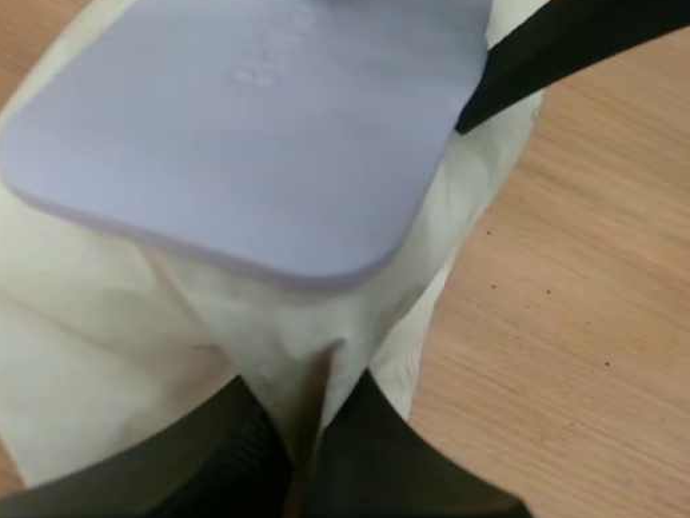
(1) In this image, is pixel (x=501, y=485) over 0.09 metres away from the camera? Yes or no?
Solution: Yes
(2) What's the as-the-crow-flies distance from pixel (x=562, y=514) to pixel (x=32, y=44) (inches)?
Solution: Approximately 9.3 inches
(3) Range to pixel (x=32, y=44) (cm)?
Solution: Approximately 18.4 centimetres
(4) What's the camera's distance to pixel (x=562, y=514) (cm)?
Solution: Approximately 15.7 centimetres
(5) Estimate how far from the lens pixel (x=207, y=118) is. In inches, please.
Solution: Approximately 4.0 inches
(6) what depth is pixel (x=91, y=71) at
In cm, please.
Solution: Approximately 10.4 centimetres
